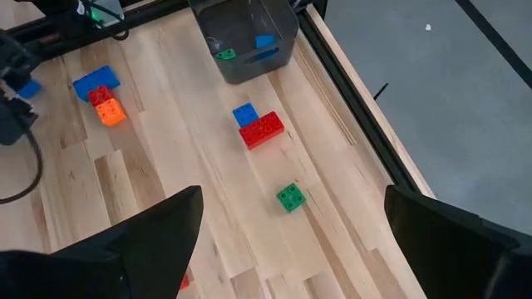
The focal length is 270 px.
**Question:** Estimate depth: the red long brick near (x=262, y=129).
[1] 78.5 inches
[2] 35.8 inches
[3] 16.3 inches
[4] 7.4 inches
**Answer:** 3

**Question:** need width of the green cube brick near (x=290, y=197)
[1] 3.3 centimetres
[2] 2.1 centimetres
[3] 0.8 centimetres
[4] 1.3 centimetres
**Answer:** 1

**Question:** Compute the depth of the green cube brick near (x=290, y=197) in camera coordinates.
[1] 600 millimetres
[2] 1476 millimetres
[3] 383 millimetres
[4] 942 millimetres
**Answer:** 3

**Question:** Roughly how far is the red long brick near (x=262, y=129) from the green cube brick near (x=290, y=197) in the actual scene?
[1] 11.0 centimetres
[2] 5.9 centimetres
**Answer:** 1

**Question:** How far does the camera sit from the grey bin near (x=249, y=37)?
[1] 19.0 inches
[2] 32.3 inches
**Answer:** 1

